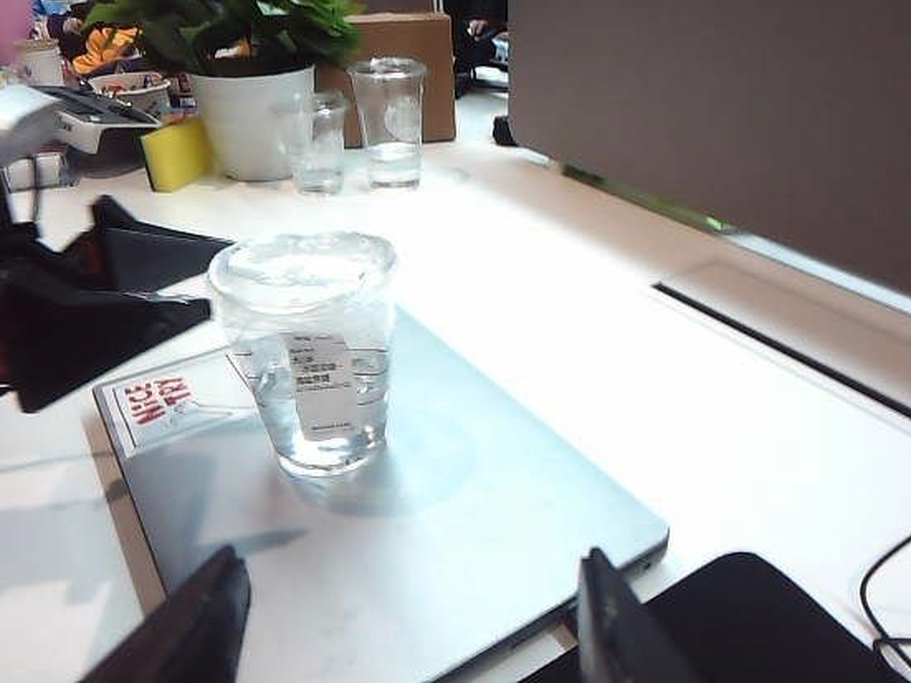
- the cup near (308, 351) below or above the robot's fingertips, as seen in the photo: Above.
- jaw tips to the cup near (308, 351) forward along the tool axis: 9.5 in.
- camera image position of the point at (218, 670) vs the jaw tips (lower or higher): Lower.
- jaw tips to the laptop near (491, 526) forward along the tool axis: 8.1 in.
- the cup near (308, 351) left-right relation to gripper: Left.
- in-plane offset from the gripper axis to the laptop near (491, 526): Right 0.3 in, then down 9.0 in.
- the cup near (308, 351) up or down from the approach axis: Down.
